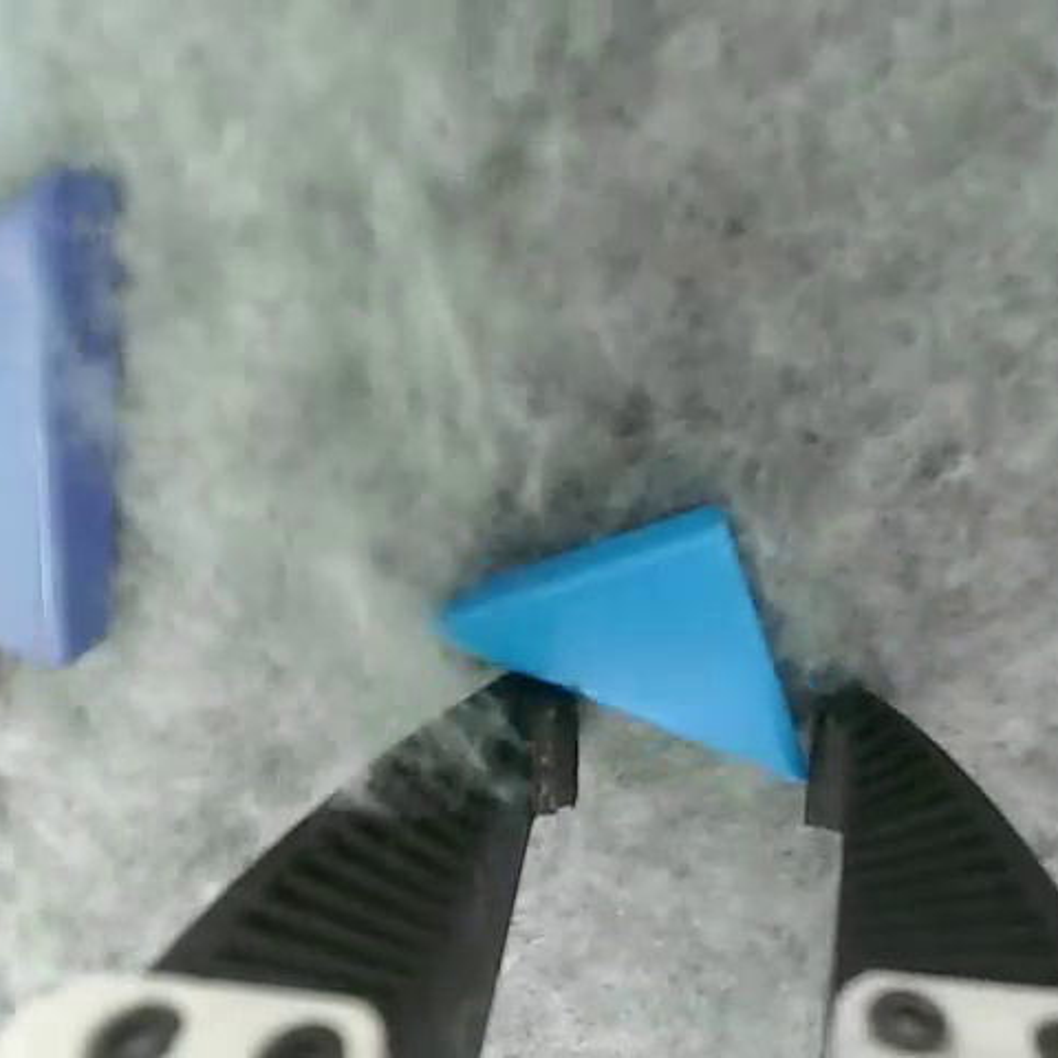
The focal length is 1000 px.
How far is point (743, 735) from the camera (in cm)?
11.7
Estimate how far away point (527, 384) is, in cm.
10.6
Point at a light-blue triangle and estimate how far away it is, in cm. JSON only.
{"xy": [640, 618], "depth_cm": 11.2}
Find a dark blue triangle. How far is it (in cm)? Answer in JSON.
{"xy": [23, 314], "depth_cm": 10.3}
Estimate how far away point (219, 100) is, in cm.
9.7
